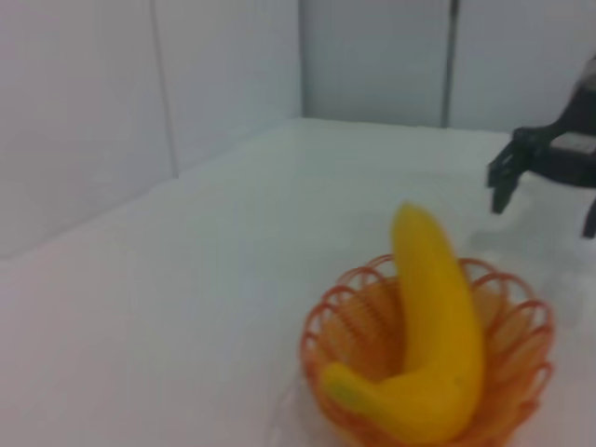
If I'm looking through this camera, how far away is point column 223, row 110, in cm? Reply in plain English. Maybe 82.0 cm.
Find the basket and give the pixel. column 521, row 345
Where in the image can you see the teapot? I'd need a view that shows the teapot, and this one doesn't.
